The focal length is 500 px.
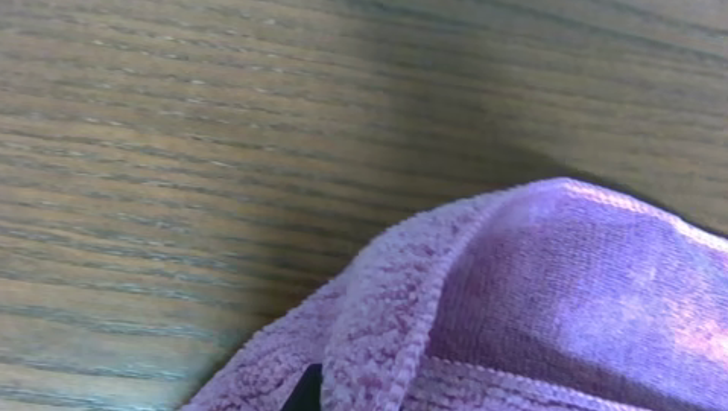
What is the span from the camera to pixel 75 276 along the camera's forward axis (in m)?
0.136

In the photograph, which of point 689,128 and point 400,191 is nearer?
point 400,191

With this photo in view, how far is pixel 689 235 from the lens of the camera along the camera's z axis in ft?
0.509

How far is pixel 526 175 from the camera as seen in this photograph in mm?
162

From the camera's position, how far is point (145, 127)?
14.7 cm

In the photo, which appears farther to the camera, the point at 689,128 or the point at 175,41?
the point at 689,128

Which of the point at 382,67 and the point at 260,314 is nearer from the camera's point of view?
the point at 260,314

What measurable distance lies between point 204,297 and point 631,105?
0.154 m

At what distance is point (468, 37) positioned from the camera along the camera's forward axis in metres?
0.170

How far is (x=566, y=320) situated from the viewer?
14.2 cm

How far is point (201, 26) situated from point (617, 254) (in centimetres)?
14.6

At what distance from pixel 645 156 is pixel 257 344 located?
14.0cm

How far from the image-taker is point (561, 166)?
16.5 centimetres

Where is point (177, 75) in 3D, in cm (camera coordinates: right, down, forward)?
(-5.9, -4.1, 15.2)

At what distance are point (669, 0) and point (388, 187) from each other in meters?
0.128

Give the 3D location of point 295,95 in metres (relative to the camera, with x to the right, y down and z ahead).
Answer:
(-0.022, -0.035, 0.156)

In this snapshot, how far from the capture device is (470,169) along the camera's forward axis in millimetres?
160

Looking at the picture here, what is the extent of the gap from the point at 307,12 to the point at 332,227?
0.072m

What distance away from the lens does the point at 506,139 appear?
0.538 ft

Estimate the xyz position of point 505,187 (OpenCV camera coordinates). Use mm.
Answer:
(45, -6, 160)

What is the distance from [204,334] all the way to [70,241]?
4.7 centimetres
